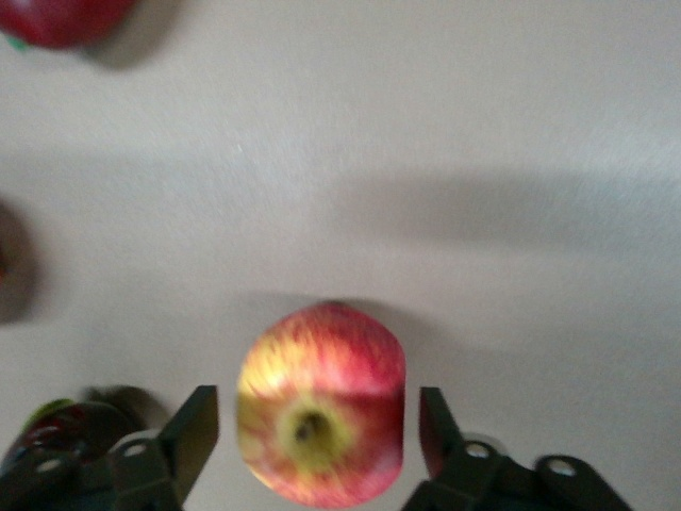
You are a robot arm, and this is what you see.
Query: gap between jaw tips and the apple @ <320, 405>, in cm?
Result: 3.2
